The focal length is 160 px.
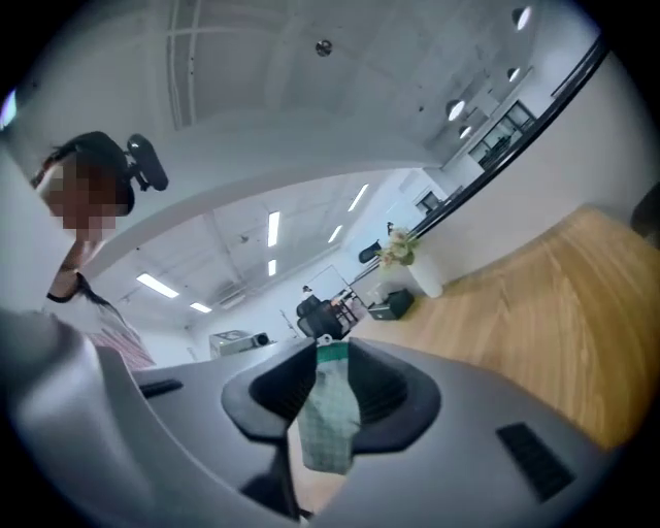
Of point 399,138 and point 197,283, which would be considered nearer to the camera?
point 399,138

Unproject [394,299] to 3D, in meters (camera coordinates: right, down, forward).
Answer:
(0.301, 0.180, 0.688)

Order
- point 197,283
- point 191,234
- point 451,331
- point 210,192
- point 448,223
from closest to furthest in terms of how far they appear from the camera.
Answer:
point 451,331 < point 448,223 < point 210,192 < point 191,234 < point 197,283

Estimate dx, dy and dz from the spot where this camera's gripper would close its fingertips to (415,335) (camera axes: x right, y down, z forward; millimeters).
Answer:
(290, 195, 346)

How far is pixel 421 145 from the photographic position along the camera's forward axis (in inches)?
145.99

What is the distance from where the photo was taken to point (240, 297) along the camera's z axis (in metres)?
5.072

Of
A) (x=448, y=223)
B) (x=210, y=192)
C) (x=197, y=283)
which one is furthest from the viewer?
(x=197, y=283)

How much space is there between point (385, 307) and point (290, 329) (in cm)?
536.4

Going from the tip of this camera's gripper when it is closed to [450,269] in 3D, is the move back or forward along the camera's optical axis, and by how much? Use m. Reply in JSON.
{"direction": "forward", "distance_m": 0.442}

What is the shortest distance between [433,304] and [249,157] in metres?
1.788

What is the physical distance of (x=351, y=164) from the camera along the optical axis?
1860mm

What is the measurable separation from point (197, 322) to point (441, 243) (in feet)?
21.785

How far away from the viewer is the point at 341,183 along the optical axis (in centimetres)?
402.2

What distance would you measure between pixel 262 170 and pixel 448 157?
5927mm

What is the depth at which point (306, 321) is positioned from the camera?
1785 mm

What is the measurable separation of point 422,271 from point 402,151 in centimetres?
357.7

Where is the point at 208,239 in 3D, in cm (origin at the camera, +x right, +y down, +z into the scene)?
(-270.2, -48.0, 293.6)

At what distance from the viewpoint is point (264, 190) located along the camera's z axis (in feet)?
4.514

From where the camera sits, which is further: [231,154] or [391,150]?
[391,150]

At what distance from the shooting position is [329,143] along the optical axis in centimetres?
180.0

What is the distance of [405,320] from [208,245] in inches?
159.13

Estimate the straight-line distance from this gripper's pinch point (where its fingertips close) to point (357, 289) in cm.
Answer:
102.0

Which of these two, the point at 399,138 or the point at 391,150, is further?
the point at 399,138

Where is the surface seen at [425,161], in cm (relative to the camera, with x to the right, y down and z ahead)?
(251.6, -264.6, 332.2)

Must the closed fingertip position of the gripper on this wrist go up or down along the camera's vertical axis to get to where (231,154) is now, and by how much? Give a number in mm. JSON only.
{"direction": "up", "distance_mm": 1072}

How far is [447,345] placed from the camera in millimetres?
306

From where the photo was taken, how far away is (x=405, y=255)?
22.26 inches
